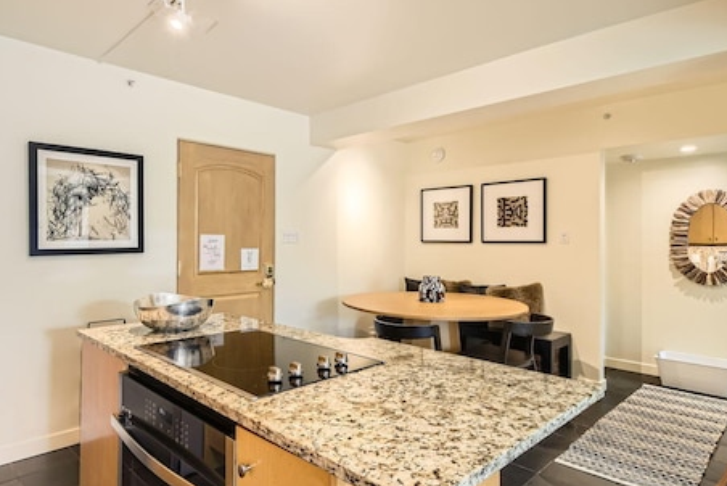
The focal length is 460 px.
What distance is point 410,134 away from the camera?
389 cm

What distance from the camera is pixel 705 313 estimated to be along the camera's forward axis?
4.44 meters

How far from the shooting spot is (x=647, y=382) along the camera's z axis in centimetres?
450

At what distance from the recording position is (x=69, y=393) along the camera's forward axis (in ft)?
8.80

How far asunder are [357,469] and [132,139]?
9.39 ft

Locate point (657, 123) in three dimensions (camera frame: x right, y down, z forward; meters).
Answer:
(2.28, -0.95, 3.93)

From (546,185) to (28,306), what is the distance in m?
4.21

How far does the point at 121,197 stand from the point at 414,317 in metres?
2.10

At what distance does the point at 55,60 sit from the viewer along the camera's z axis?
2580mm

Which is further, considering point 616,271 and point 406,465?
point 616,271

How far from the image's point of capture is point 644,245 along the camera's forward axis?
4.73m

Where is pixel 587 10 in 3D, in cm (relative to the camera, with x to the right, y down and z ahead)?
(109, -115, 239)

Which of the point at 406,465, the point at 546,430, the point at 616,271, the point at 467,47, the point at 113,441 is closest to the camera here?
the point at 406,465

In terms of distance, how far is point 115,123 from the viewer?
9.41 feet

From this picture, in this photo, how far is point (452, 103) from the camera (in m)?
3.20

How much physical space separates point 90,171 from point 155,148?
0.48 m

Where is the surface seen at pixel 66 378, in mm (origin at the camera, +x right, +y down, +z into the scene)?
(-1829, 836, 2661)

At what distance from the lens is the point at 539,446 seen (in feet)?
10.2

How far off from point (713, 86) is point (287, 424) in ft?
13.6

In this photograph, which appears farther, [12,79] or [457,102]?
[457,102]

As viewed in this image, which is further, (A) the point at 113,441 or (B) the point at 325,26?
(B) the point at 325,26

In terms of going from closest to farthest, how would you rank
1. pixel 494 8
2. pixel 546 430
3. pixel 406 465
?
pixel 406 465 < pixel 546 430 < pixel 494 8

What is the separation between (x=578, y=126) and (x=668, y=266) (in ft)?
5.11
